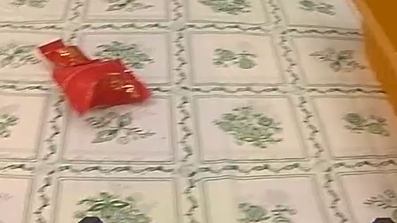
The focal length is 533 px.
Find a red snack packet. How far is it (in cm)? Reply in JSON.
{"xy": [92, 76], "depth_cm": 38.4}
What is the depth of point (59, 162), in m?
0.358
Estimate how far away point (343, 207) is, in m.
0.361
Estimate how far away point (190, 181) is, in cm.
36.3
